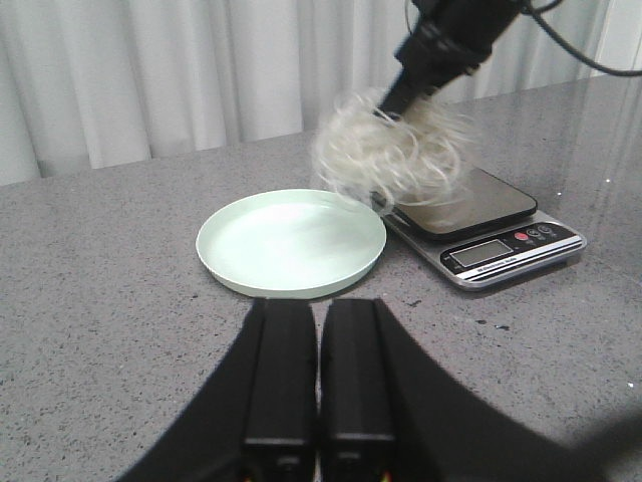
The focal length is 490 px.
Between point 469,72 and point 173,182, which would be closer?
point 469,72

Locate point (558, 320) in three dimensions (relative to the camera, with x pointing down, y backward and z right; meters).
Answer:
(0.082, -0.398, 0.190)

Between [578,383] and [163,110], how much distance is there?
2.034ft

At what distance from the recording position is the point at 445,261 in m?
0.437

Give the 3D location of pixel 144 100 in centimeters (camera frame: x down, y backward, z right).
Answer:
(-16.7, -70.3, -25.1)

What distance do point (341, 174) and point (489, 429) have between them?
35.7cm

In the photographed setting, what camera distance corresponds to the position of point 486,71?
0.937 meters

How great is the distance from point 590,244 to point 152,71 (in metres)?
0.587

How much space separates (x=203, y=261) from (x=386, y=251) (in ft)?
0.581

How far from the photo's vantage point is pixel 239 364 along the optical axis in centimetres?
8.6

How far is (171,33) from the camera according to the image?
0.674 metres

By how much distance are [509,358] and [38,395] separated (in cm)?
33.5

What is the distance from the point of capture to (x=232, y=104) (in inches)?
30.47

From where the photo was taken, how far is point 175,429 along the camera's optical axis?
71 mm

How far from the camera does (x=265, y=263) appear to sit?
1.541 ft

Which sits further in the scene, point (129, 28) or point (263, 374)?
point (129, 28)

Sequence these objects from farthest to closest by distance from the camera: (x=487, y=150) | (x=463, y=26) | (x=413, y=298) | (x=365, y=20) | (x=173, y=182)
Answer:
(x=365, y=20), (x=487, y=150), (x=173, y=182), (x=413, y=298), (x=463, y=26)

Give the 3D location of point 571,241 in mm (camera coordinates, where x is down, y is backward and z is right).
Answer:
(21, -461, 232)

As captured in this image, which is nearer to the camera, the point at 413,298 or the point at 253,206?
the point at 413,298

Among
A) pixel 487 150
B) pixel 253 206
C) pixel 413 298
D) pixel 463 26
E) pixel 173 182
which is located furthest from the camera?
pixel 487 150

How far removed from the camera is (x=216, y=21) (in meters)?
0.703

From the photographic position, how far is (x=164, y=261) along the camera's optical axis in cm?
48.4
